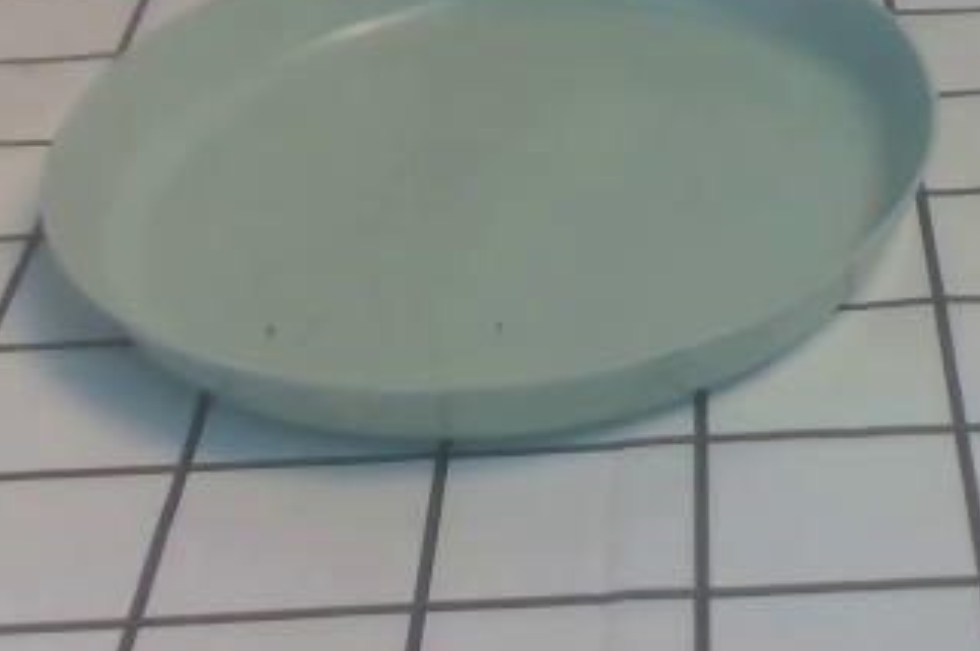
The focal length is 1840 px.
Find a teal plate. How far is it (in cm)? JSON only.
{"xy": [531, 177], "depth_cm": 42.5}
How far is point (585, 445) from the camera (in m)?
0.359
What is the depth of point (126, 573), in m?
0.338
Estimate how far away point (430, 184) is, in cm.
42.3
